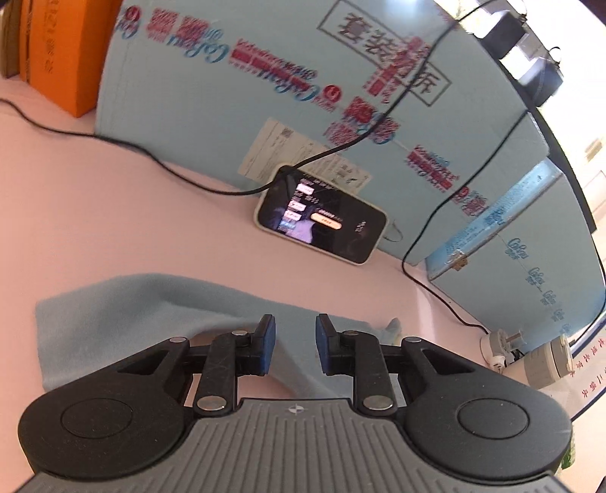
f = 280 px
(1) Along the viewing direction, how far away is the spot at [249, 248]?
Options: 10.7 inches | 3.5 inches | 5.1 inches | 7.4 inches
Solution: 10.7 inches
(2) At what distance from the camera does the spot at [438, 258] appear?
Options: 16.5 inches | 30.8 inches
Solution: 16.5 inches
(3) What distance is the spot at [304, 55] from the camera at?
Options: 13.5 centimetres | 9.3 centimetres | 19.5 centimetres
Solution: 19.5 centimetres
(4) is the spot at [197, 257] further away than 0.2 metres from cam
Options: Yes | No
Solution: Yes
